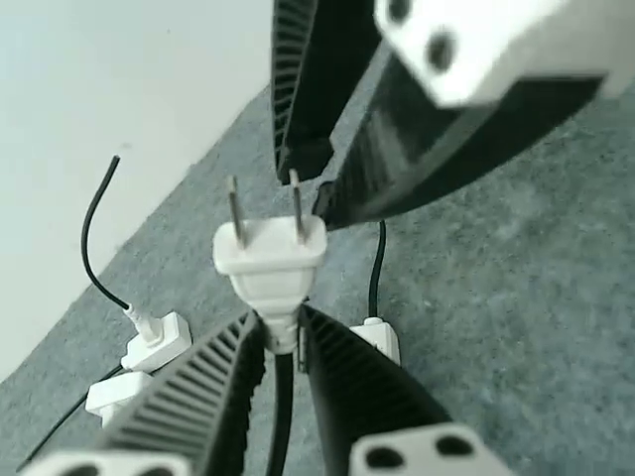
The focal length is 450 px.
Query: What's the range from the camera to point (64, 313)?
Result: 0.480 metres
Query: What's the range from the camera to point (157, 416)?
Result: 0.083 metres
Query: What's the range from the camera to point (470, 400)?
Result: 0.235 metres
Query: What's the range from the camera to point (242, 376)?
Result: 0.098 metres
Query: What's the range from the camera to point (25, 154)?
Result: 0.422 metres
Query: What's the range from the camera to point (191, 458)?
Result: 0.073 metres
